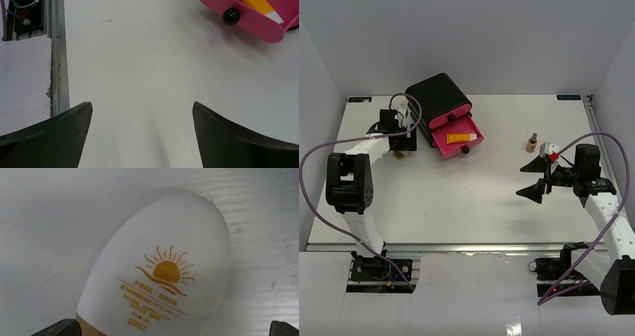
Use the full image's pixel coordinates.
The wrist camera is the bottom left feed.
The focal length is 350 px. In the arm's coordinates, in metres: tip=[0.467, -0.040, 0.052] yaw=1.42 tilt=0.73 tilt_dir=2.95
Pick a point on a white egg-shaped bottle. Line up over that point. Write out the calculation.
White egg-shaped bottle: at (156, 286)
Where the gripper would land: (173, 322)
Offset right in the image ~ -0.008 m
Offset up in the image ~ 0.017 m
Image right, in the arm's axes = (cos(yaw), sin(yaw)) = (cos(1.42), sin(1.42)) = (0.150, 0.989)
Image up, in the arm's axes = (-sin(yaw), cos(yaw)) = (-0.989, 0.150)
Move = offset right * image right + offset up * image up = -0.008 * (0.150, 0.989) + 0.017 * (-0.989, 0.150) = (-0.018, -0.005) m
New position = tip + move = (0.467, -0.040) + (-0.018, -0.005) = (0.449, -0.045) m
Length of the move = sqrt((-0.018)**2 + (-0.005)**2) = 0.019 m
Already lined up (within 0.02 m)? 0.019 < 0.02, so yes
